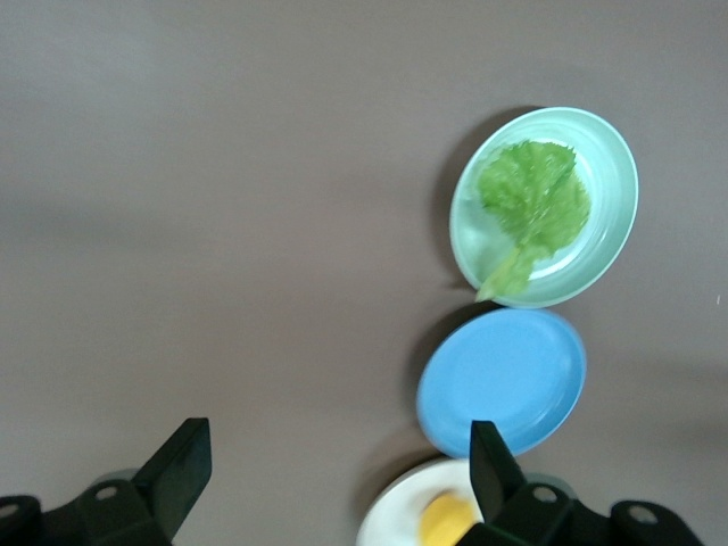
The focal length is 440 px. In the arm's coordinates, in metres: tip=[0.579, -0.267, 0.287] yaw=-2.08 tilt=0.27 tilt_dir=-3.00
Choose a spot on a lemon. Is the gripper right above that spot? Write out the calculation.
Lemon: pixel (446, 521)
Where the gripper would land: (307, 256)
Offset right in the picture ~ 0.142 m
Offset up in the picture ~ -0.325 m
Picture right, in the arm's axes = (cos(yaw), sin(yaw)) = (cos(-2.08), sin(-2.08)) = (-0.487, -0.873)
Picture up, in the arm's axes = (-sin(yaw), cos(yaw)) = (0.873, -0.487)
Move = offset right * picture right + offset up * picture up = 0.142 * (-0.487, -0.873) + (-0.325) * (0.873, -0.487) = (-0.353, 0.034) m
Goal = tip + move = (0.579, -0.267) + (-0.353, 0.034) = (0.226, -0.233) m
Distance to move = sqrt((-0.353)**2 + 0.034**2) = 0.355 m
Lined up (within 0.02 m)? 0.355 >= 0.02, so no
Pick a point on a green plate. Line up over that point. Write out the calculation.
Green plate: pixel (612, 172)
Where the gripper would land: (307, 256)
Offset right in the picture ~ 0.310 m
Offset up in the picture ~ 0.073 m
Picture right, in the arm's axes = (cos(yaw), sin(yaw)) = (cos(-2.08), sin(-2.08)) = (-0.487, -0.873)
Picture up, in the arm's axes = (-sin(yaw), cos(yaw)) = (0.873, -0.487)
Move = offset right * picture right + offset up * picture up = 0.310 * (-0.487, -0.873) + 0.073 * (0.873, -0.487) = (-0.087, -0.306) m
Goal = tip + move = (0.579, -0.267) + (-0.087, -0.306) = (0.492, -0.573) m
Distance to move = sqrt((-0.087)**2 + (-0.306)**2) = 0.318 m
Lined up already (within 0.02 m)? 0.318 >= 0.02, so no
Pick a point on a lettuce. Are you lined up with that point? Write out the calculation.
Lettuce: pixel (532, 205)
Where the gripper would land: (307, 256)
Offset right in the picture ~ 0.224 m
Offset up in the picture ~ 0.044 m
Picture right, in the arm's axes = (cos(yaw), sin(yaw)) = (cos(-2.08), sin(-2.08)) = (-0.487, -0.873)
Picture up, in the arm's axes = (-sin(yaw), cos(yaw)) = (0.873, -0.487)
Move = offset right * picture right + offset up * picture up = 0.224 * (-0.487, -0.873) + 0.044 * (0.873, -0.487) = (-0.071, -0.217) m
Goal = tip + move = (0.579, -0.267) + (-0.071, -0.217) = (0.508, -0.484) m
Distance to move = sqrt((-0.071)**2 + (-0.217)**2) = 0.228 m
Lined up (within 0.02 m)? 0.228 >= 0.02, so no
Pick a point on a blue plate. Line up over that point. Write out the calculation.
Blue plate: pixel (506, 380)
Where the gripper would land: (307, 256)
Offset right in the picture ~ 0.220 m
Offset up in the picture ~ -0.162 m
Picture right, in the arm's axes = (cos(yaw), sin(yaw)) = (cos(-2.08), sin(-2.08)) = (-0.487, -0.873)
Picture up, in the arm's axes = (-sin(yaw), cos(yaw)) = (0.873, -0.487)
Move = offset right * picture right + offset up * picture up = 0.220 * (-0.487, -0.873) + (-0.162) * (0.873, -0.487) = (-0.249, -0.113) m
Goal = tip + move = (0.579, -0.267) + (-0.249, -0.113) = (0.330, -0.380) m
Distance to move = sqrt((-0.249)**2 + (-0.113)**2) = 0.273 m
Lined up already (within 0.02 m)? 0.273 >= 0.02, so no
